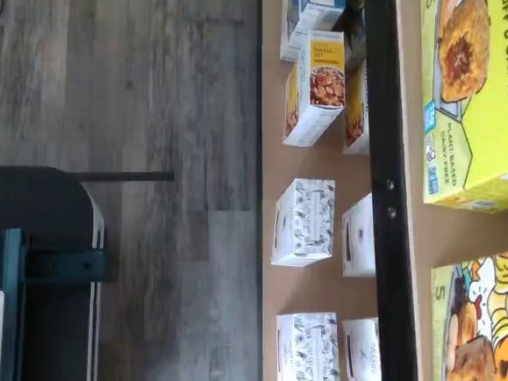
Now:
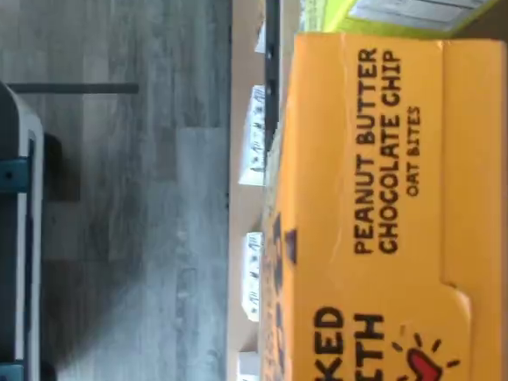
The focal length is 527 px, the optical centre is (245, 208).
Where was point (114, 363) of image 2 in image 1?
out of view
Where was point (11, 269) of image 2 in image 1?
[83, 353]
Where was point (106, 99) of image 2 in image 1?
[144, 186]
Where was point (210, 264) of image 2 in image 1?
[241, 342]
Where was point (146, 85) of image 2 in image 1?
[181, 173]
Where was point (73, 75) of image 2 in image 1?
[113, 164]
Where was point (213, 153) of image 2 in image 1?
[243, 235]
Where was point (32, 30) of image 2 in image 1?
[76, 123]
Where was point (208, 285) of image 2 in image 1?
[240, 363]
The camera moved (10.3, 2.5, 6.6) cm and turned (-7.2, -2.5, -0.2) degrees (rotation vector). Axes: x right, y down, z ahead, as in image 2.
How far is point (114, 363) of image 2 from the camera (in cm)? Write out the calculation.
In image 1: out of view, so can't triangulate
Depth by eye ≈ 94.9 cm
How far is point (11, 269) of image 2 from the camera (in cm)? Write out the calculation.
In image 1: (83, 353)
Lens distortion: small
With the camera's turn undone = (83, 353) rotated by (7.2, 2.5, 0.2) degrees = (111, 282)
Shift in x = 111 - 11 = 100 px
Pixels from centre = 111 - 245 = -134 px
Depth = (focal length × move right - pixels from centre × move ahead) / shift = (527 × 10.3 - (-134) × 6.6) / 100 = (5428.1 - (-884.4)) / 100 = 6312.5 / 100 = 63.1 cm
